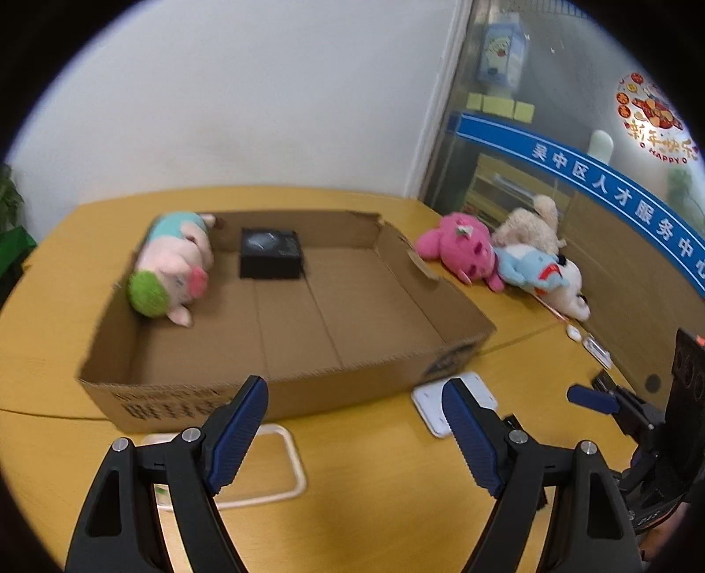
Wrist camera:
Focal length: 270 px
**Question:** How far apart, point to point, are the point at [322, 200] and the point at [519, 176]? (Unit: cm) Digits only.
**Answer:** 64.9

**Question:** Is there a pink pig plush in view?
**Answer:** yes

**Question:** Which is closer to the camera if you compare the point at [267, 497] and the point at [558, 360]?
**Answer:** point at [267, 497]

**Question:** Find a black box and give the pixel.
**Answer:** [269, 253]

